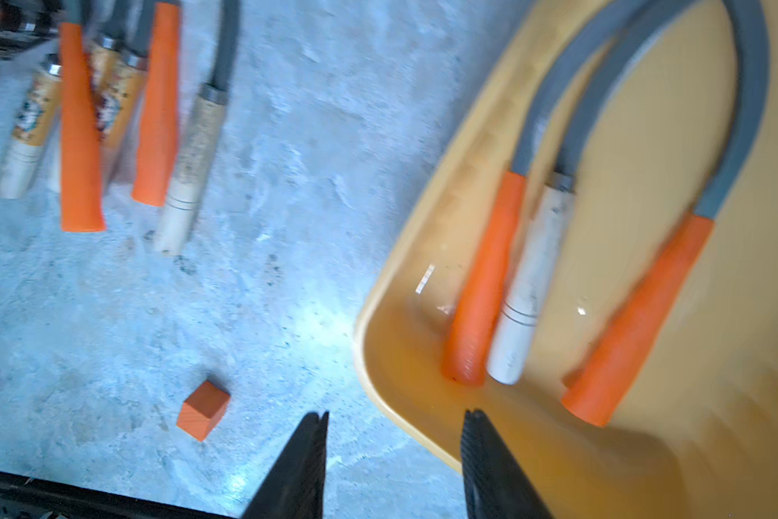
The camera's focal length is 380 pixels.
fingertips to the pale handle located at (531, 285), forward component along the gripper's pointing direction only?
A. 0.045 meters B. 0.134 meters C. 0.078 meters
B. 0.134 meters
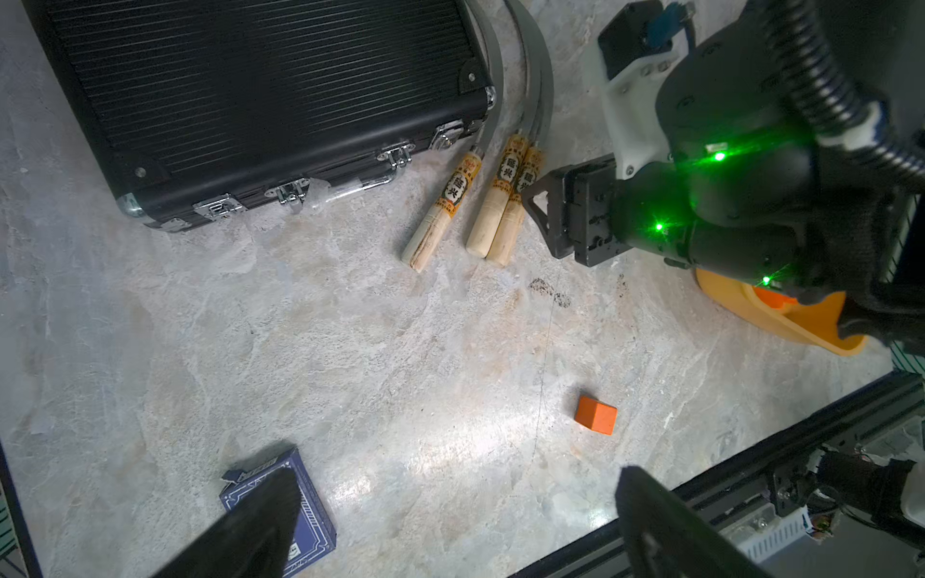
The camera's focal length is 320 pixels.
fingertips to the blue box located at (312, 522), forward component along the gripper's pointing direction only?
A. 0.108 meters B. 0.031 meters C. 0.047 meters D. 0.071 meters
A. 0.108 meters
